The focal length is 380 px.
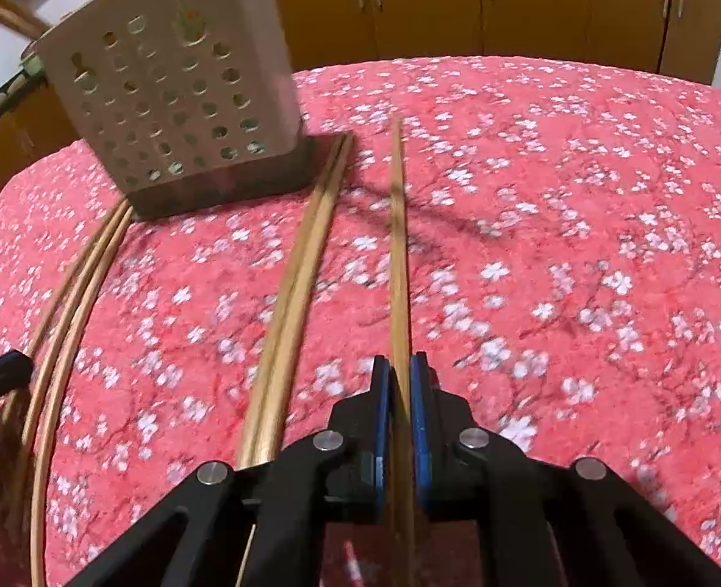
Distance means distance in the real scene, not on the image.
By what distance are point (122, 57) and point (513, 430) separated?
231 mm

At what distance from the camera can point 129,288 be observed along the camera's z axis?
7.32 inches

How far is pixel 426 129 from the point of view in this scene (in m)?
0.220

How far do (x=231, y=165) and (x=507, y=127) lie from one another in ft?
0.558

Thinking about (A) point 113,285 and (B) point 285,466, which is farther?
(A) point 113,285

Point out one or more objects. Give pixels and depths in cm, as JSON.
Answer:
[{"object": "table", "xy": [646, 242], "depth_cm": 14.1}]

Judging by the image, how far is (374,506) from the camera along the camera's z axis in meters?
0.067

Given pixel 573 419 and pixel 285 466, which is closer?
pixel 285 466

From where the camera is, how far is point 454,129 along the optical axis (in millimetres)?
215

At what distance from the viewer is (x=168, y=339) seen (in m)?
0.160

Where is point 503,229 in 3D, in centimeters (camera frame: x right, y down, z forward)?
(6.5, -2.9, 16.1)

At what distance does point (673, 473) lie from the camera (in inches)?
3.36

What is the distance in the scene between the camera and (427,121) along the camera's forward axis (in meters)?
0.226

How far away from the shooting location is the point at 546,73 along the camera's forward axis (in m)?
0.253

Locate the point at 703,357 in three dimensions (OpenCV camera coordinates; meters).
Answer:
(0.137, 0.029, 0.104)

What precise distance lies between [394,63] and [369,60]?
3.536ft

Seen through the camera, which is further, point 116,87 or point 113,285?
point 113,285

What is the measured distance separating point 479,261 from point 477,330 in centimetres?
3.4
